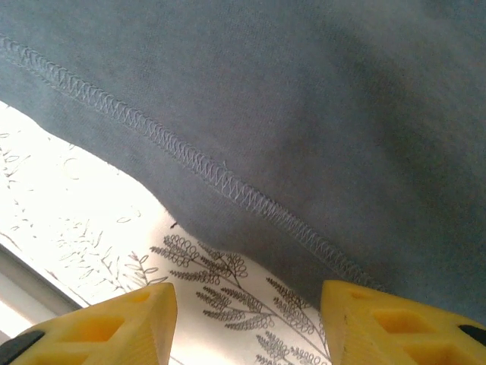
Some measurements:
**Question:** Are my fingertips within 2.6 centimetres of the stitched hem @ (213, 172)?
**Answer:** No.

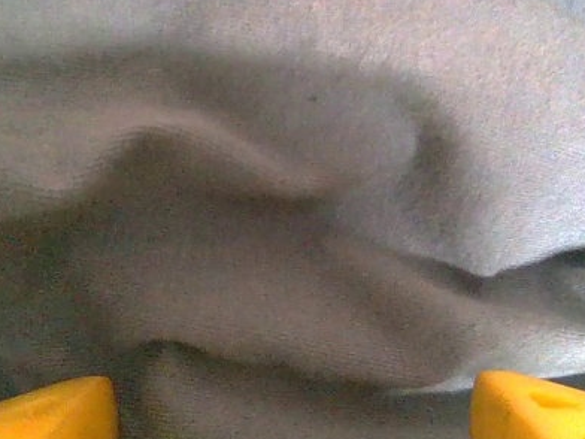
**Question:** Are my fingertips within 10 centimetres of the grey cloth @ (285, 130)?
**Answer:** Yes.

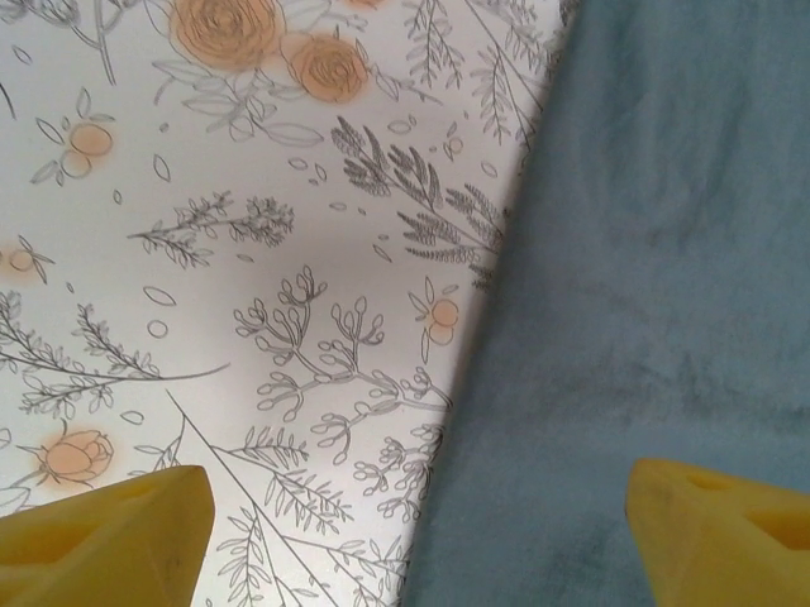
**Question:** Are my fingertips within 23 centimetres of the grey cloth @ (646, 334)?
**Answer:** Yes.

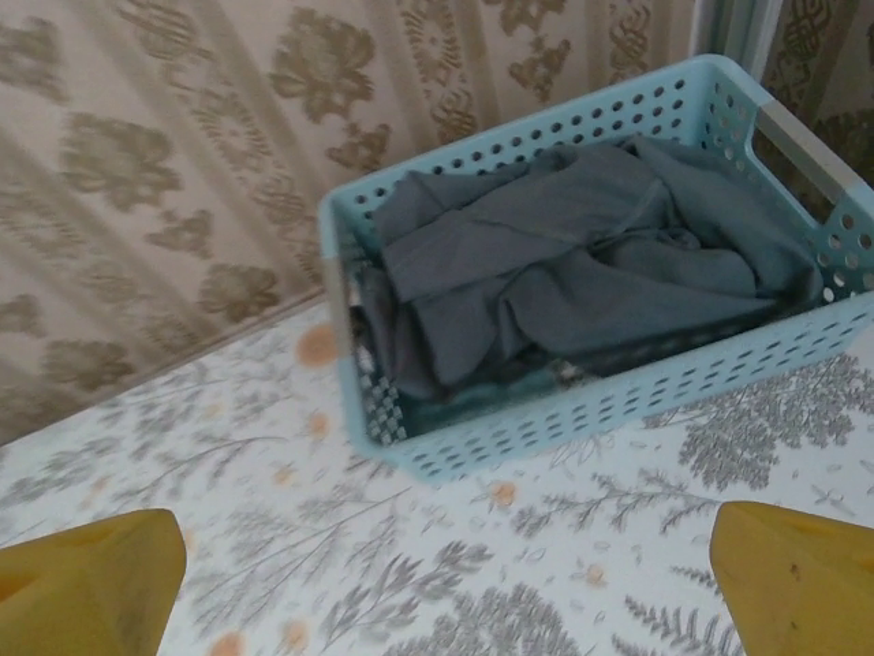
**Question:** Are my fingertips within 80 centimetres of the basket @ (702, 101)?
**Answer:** Yes.

